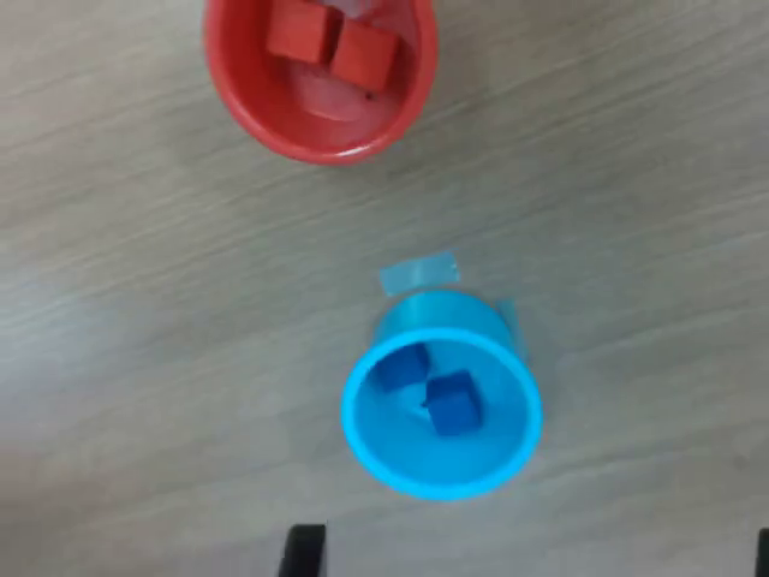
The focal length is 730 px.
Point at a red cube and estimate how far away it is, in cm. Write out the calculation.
Location: (364, 57)
Endpoints: (337, 47), (392, 65)
Size in pixels = √((392 - 337)² + (65 - 47)²) = 58 px
Actual size ≈ 2.6 cm
Depth = focal length · actual size / size in pixels = 730 · 2.6 / 58 = 32.7 cm
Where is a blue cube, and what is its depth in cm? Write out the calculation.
Location: (452, 403)
Endpoints: (445, 376), (461, 434)
Size in pixels = √((461 - 445)² + (434 - 376)²) = 60 px
Actual size ≈ 3.4 cm
Depth = focal length · actual size / size in pixels = 730 · 3.4 / 60 = 41.4 cm
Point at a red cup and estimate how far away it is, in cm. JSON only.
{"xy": [314, 117], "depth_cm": 37.5}
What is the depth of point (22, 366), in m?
0.461
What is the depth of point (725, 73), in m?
0.361
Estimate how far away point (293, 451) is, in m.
0.470
